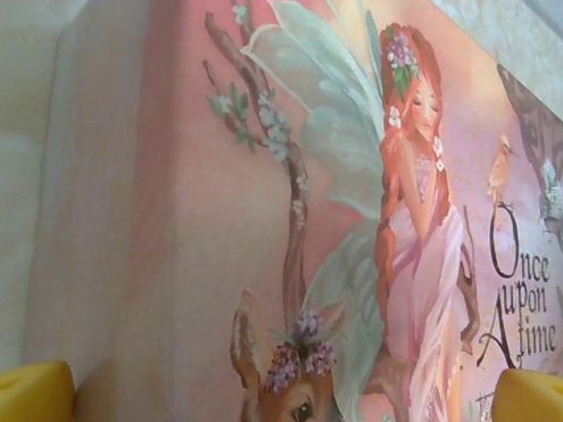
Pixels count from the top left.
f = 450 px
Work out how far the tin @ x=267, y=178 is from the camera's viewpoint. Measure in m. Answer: I'd estimate 0.084 m.
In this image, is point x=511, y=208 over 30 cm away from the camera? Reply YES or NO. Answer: NO
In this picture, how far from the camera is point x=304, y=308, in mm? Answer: Roughly 85 mm.
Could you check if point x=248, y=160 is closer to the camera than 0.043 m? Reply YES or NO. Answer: NO
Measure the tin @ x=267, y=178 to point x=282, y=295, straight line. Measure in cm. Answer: roughly 2.2 cm
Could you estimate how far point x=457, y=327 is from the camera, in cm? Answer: 12.6 cm or so.
